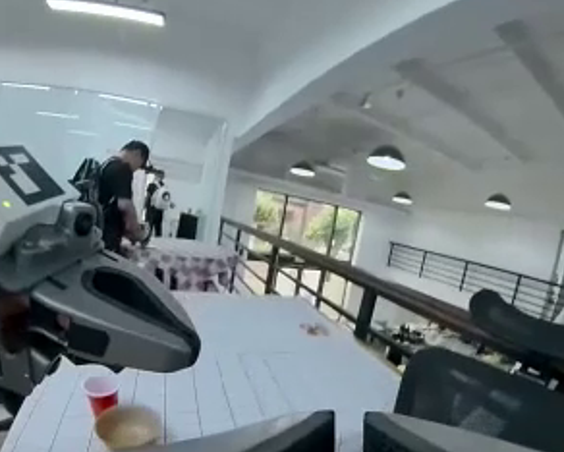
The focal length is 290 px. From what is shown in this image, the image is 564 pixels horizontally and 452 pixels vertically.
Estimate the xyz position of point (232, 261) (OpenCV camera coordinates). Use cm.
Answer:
(-42.7, 30.0, 253.8)

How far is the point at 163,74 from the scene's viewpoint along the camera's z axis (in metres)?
3.74

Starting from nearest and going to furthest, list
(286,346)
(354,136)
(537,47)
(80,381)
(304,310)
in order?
(80,381) → (286,346) → (304,310) → (537,47) → (354,136)

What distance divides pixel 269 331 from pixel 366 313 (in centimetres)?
45.5

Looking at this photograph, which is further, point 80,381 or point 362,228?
point 362,228

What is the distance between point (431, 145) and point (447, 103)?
1.71 metres

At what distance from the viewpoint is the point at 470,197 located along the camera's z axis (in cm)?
626.4

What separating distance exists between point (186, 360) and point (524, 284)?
7.20m

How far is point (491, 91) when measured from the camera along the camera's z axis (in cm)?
350.3

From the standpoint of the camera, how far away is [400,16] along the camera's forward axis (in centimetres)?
122.8

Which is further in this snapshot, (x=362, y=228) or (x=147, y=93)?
(x=362, y=228)

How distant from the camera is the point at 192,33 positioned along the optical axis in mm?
3670

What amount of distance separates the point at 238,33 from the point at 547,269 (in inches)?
275.39

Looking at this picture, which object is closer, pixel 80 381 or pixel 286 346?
pixel 80 381

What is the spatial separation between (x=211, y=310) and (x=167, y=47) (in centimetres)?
385.7

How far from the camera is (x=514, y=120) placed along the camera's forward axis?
3.94 m

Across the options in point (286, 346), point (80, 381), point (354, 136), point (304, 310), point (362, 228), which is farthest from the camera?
point (362, 228)

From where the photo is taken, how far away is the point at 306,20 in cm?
251.3

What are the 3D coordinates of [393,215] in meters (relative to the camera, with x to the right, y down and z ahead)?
(3.153, -0.366, 8.036)

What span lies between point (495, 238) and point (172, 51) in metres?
7.12

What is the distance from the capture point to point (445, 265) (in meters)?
6.75

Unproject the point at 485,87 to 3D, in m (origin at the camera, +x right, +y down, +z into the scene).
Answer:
(2.805, -2.123, 3.469)

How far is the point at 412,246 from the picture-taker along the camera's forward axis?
7818 millimetres
